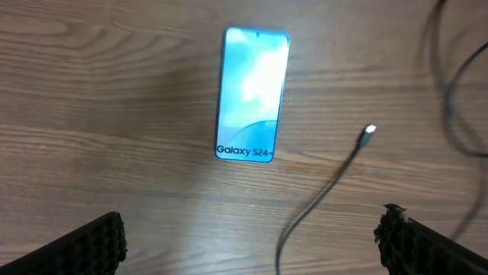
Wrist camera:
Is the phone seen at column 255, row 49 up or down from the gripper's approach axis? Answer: up
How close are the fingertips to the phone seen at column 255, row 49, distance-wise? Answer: 23 cm
